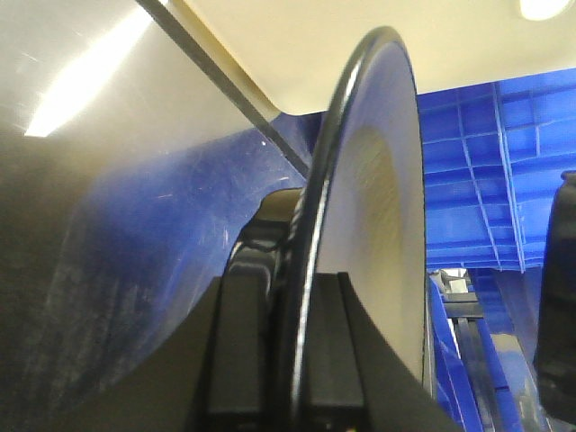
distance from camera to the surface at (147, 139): 252mm
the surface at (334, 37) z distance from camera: 313mm
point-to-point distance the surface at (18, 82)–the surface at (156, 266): 112mm
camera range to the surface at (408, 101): 189mm
